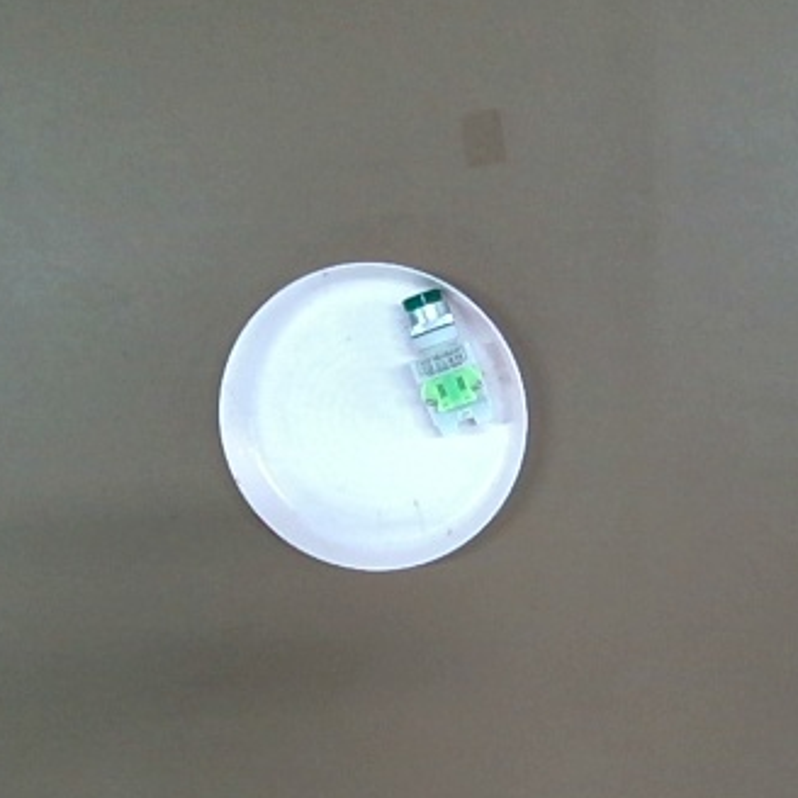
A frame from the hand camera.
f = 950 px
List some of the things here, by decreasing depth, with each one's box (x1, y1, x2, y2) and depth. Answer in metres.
- white round plate: [219, 263, 528, 572], 0.584 m
- small clear bottle: [401, 290, 494, 435], 0.548 m

